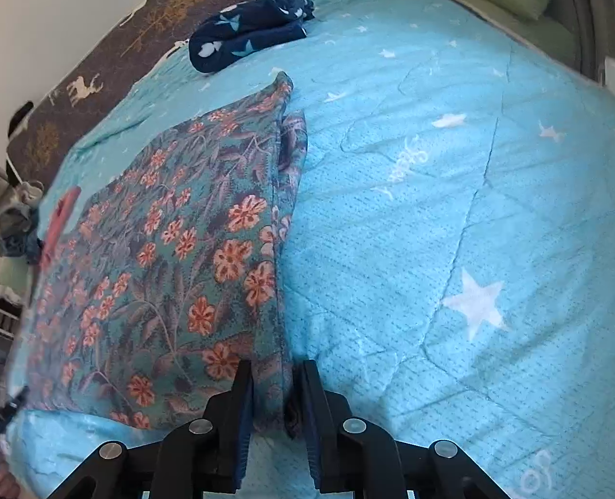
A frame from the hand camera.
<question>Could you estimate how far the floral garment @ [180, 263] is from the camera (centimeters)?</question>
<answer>15.1 cm or so.</answer>
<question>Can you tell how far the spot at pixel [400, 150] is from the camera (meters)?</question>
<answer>0.172 m, roughly.</answer>
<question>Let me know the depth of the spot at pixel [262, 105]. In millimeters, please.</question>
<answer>Approximately 239 mm.</answer>
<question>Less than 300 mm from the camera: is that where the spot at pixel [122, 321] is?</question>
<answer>yes</answer>
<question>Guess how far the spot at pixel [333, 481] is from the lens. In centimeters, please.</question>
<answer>Maybe 5.6 cm.</answer>
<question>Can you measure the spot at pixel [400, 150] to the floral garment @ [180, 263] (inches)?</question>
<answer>Roughly 5.7 in.</answer>
